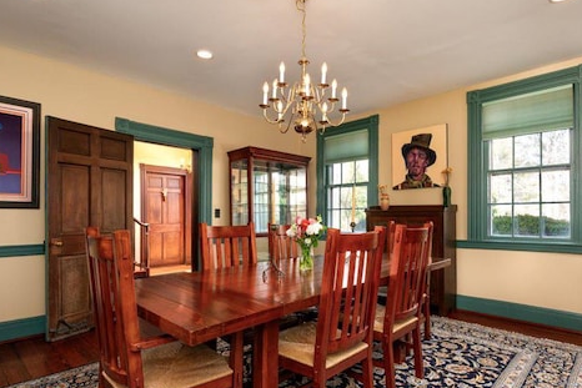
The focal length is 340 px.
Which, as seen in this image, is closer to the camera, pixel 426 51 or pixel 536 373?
pixel 536 373

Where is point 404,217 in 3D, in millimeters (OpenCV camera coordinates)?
(1388, 294, 4102)

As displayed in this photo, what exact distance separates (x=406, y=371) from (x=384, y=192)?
257 centimetres

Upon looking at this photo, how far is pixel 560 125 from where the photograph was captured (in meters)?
3.38

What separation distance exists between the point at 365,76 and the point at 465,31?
114 cm

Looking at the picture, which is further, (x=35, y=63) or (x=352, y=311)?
(x=35, y=63)

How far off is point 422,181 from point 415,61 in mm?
1570

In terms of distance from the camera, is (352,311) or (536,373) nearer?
(352,311)

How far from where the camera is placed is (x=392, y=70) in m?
3.61

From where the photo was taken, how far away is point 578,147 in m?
3.22

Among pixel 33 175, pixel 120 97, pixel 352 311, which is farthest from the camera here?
pixel 120 97

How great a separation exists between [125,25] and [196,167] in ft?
6.91

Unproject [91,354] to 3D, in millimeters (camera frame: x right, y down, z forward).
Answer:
(-1637, 1336, 2854)

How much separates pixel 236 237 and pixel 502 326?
2.87m

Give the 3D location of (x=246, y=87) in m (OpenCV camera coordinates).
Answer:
(-0.51, -1.25, 4.17)

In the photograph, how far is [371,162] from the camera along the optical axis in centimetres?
496

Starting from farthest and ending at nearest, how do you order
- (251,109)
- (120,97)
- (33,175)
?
1. (251,109)
2. (120,97)
3. (33,175)

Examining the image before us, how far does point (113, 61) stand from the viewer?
3532 millimetres

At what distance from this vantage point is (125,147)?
3824 mm

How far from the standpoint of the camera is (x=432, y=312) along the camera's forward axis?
389cm

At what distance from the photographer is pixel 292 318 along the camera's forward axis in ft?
8.11

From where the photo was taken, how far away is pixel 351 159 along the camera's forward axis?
528cm

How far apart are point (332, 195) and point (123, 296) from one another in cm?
445
